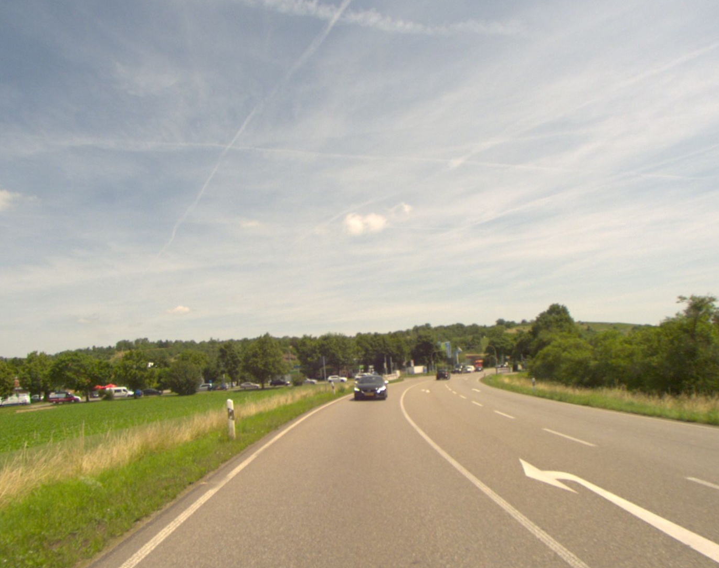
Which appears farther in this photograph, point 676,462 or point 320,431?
point 320,431

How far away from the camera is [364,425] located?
14767 mm

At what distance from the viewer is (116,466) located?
333 inches

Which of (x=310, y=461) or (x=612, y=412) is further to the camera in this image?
(x=612, y=412)

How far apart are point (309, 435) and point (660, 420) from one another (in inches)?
428

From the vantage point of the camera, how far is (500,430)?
1287 centimetres

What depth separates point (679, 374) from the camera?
27.0 meters

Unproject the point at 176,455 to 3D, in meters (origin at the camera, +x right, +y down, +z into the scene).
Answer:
(-3.98, 3.66, 9.65)

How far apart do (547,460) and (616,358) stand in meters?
28.0

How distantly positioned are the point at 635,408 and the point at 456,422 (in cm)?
712

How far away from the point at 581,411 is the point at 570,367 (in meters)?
27.6

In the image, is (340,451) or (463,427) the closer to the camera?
(340,451)

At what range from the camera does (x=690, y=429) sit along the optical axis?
12.3m

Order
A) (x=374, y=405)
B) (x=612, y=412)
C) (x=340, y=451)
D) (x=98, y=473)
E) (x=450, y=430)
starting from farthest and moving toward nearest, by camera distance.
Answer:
(x=374, y=405)
(x=612, y=412)
(x=450, y=430)
(x=340, y=451)
(x=98, y=473)

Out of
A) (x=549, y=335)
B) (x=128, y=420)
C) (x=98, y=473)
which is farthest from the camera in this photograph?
(x=549, y=335)

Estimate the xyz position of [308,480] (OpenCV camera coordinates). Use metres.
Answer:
(-0.81, 3.10, 7.11)

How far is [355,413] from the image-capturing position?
18.7 metres

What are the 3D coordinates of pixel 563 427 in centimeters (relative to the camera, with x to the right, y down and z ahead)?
(580, 408, 1338)

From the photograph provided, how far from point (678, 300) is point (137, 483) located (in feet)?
99.5

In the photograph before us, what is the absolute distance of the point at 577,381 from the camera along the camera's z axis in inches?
1572

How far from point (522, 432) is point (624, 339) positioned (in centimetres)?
2860

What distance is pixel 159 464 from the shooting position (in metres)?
8.41

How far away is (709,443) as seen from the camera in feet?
32.8
